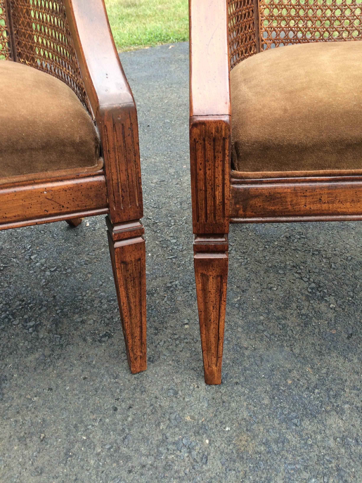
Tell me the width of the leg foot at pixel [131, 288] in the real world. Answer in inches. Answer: 2.0 in
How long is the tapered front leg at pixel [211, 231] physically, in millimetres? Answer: 418 mm
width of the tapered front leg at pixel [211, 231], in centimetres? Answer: 5.5 cm
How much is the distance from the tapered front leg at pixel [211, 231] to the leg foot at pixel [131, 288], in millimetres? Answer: 193 mm
